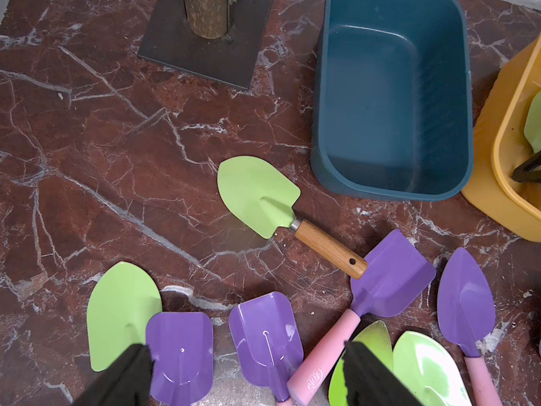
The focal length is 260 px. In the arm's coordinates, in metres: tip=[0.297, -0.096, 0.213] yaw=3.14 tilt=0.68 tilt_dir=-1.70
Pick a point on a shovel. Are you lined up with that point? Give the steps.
Shovel: at (261, 320)
Spot straight below the gripper: (227, 294)
Gap right in the picture ≈ 0.034 m
Gap up in the picture ≈ -0.022 m
Picture right, in the arm's axes = (cos(yaw), sin(yaw)) = (cos(3.14), sin(3.14)) = (-1.000, 0.002)
Picture up, in the arm's axes = (-sin(yaw), cos(yaw)) = (-0.002, -1.000)
Move = gap right · picture right + gap up · picture up = 0.034 · (-1.000, 0.002) + (-0.022) · (-0.002, -1.000) = (-0.034, 0.022) m
New position = tip + move = (0.297, -0.096) + (-0.034, 0.022) = (0.263, -0.074) m
Distance to move = √((-0.034)² + 0.022²) = 0.040 m
Lined up (within 0.02 m)? 0.040 ≥ 0.02, so no
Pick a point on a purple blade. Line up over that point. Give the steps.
Purple blade: at (465, 295)
Spot straight below the gripper: (227, 294)
Gap right in the picture ≈ 0.278 m
Gap up in the picture ≈ -0.006 m
Picture right, in the arm's axes = (cos(yaw), sin(yaw)) = (cos(3.14), sin(3.14)) = (-1.000, 0.002)
Picture up, in the arm's axes = (-sin(yaw), cos(yaw)) = (-0.002, -1.000)
Move = gap right · picture right + gap up · picture up = 0.278 · (-1.000, 0.002) + (-0.006) · (-0.002, -1.000) = (-0.278, 0.007) m
New position = tip + move = (0.297, -0.096) + (-0.278, 0.007) = (0.019, -0.089) m
Distance to move = √((-0.278)² + 0.007²) = 0.278 m
Lined up to begin with (within 0.02 m)? 0.278 ≥ 0.02, so no
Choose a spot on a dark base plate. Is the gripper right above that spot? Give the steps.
Dark base plate: at (222, 59)
Spot straight below the gripper: (227, 294)
Gap right in the picture ≈ -0.008 m
Gap up in the picture ≈ 0.271 m
Picture right, in the arm's axes = (cos(yaw), sin(yaw)) = (cos(3.14), sin(3.14)) = (-1.000, 0.002)
Picture up, in the arm's axes = (-sin(yaw), cos(yaw)) = (-0.002, -1.000)
Move = gap right · picture right + gap up · picture up = -0.008 · (-1.000, 0.002) + 0.271 · (-0.002, -1.000) = (0.007, -0.271) m
New position = tip + move = (0.297, -0.096) + (0.007, -0.271) = (0.304, -0.367) m
Distance to move = √(0.007² + (-0.271)²) = 0.271 m
Lined up (within 0.02 m)? 0.271 ≥ 0.02, so no
